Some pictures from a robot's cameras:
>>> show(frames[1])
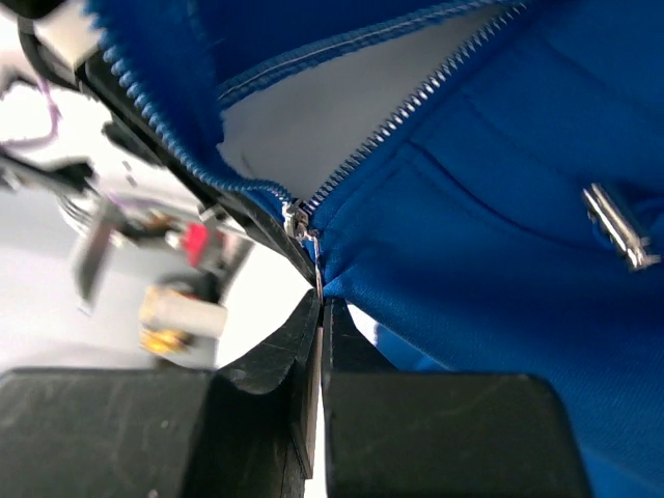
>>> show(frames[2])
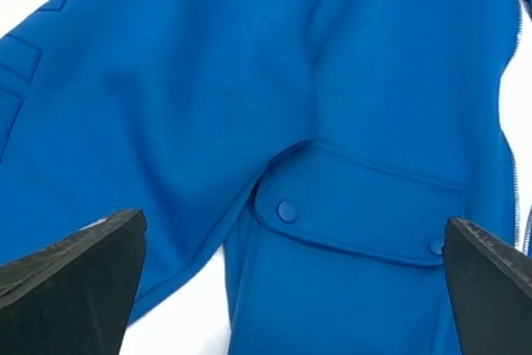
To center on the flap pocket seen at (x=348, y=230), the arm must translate right.
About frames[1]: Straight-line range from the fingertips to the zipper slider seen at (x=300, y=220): 1.2 in.
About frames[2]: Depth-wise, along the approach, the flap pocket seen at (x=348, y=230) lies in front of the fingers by 5.0 in.
